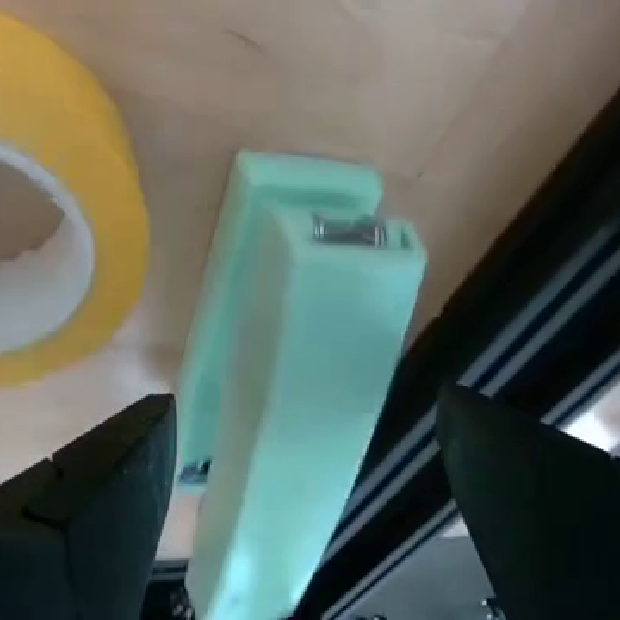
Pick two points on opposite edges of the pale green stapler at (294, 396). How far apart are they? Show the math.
True span ≈ 4.7 cm
Endpoints: (184, 367), (378, 419)
Apparent span = √((378 − 184)² + (419 − 367)²) = 201 px
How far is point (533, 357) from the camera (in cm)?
16.7
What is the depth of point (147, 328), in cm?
14.3
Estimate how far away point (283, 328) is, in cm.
9.8
